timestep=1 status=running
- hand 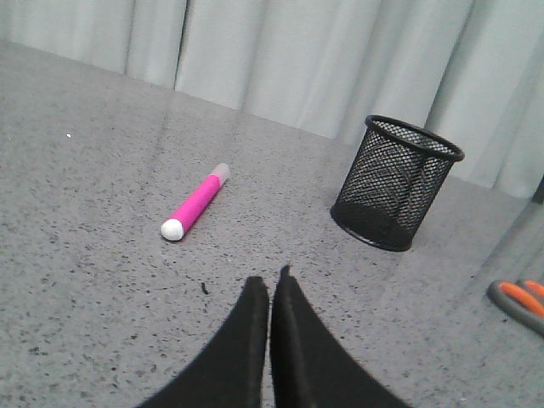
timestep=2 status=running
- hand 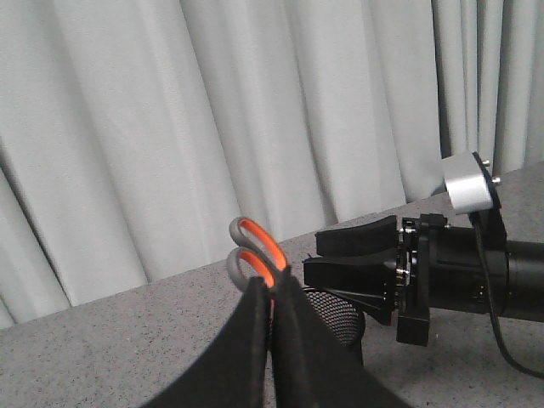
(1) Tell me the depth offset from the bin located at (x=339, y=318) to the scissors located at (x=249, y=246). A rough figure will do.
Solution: -20 cm
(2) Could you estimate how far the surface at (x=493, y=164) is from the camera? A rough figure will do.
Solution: 82 cm
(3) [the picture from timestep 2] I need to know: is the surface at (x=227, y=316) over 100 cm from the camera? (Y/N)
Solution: N
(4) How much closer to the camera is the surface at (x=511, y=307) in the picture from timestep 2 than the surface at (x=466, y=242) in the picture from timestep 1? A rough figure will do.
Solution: 18 cm
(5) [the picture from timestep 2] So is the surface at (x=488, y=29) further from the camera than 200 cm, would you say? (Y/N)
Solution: N
